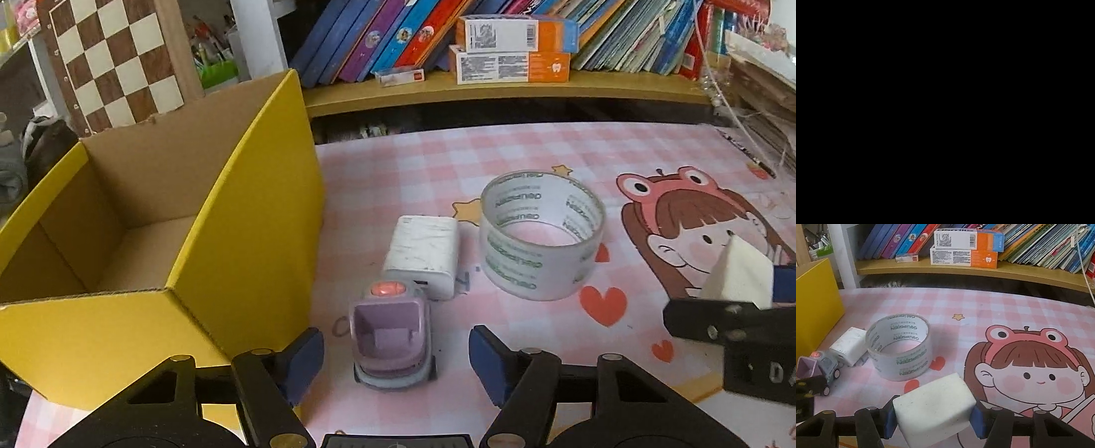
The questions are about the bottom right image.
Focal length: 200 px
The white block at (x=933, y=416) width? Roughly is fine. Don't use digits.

five centimetres

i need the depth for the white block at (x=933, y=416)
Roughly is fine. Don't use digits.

eleven centimetres

